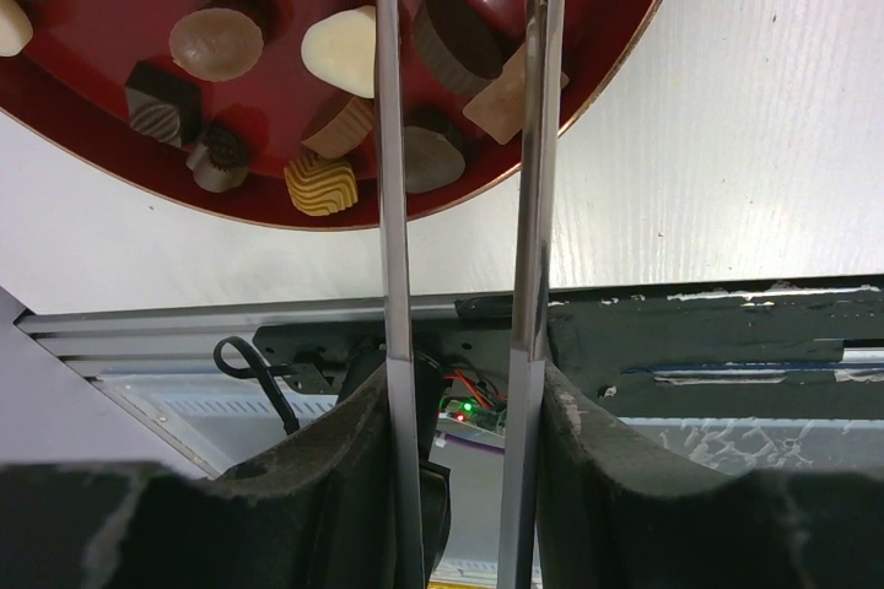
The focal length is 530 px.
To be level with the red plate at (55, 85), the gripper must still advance 14.0 cm.
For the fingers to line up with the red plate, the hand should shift 18.2 cm left.
